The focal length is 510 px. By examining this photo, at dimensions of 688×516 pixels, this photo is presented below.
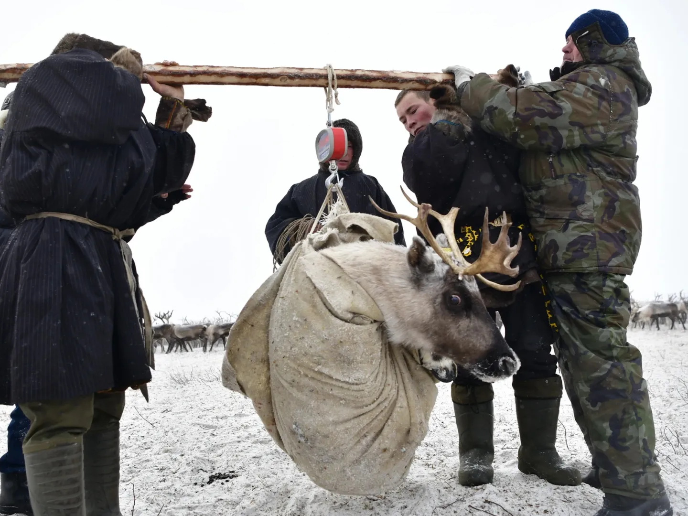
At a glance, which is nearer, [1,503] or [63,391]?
[63,391]

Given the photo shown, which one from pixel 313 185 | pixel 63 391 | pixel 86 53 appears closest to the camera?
pixel 63 391

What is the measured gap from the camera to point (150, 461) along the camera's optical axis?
408cm

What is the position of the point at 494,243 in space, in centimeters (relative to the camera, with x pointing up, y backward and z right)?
(8, -282, 81)

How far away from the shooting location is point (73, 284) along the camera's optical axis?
2098 millimetres

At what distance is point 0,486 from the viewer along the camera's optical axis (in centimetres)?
360

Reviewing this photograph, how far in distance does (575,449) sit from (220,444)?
2.84m

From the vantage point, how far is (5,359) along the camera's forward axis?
6.73 feet

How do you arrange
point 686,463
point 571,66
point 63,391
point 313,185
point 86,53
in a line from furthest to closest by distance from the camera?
1. point 313,185
2. point 686,463
3. point 571,66
4. point 86,53
5. point 63,391

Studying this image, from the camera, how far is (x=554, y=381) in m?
3.22

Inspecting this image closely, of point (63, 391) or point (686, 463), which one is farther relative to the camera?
point (686, 463)

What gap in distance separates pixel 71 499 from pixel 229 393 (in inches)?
194

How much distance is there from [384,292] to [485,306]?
1.85 feet

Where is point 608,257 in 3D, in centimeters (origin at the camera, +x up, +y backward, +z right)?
(0, -276, 137)

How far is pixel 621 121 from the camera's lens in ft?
9.27

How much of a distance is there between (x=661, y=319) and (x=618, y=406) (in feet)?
78.0

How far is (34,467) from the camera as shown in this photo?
1950 mm

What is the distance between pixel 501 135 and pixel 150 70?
6.45 ft

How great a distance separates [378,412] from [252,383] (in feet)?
2.11

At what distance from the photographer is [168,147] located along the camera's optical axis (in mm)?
2566

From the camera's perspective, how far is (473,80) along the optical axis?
299 cm

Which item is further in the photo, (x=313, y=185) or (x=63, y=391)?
(x=313, y=185)

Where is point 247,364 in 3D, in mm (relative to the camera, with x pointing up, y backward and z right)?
(-539, -2583, -491)
